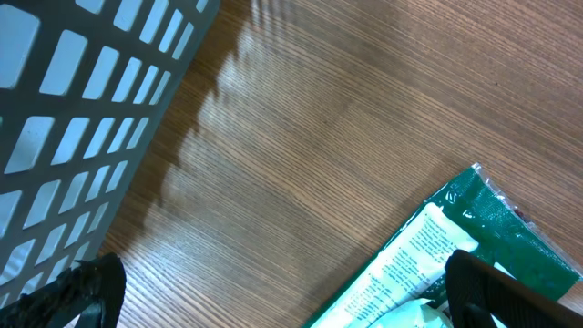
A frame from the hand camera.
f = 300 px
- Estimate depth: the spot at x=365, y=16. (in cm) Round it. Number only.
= 24
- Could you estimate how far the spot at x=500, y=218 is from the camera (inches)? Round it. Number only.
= 9
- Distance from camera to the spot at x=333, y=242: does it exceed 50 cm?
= no
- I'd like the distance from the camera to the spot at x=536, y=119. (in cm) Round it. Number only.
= 24
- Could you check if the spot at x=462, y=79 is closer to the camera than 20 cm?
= no
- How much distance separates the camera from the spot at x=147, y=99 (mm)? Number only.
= 215
